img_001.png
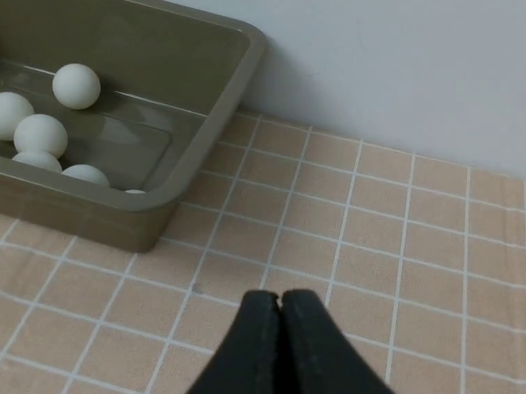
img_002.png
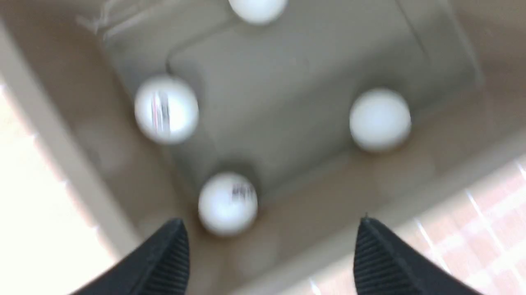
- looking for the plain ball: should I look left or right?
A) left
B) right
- B
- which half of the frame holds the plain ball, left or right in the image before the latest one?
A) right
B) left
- B
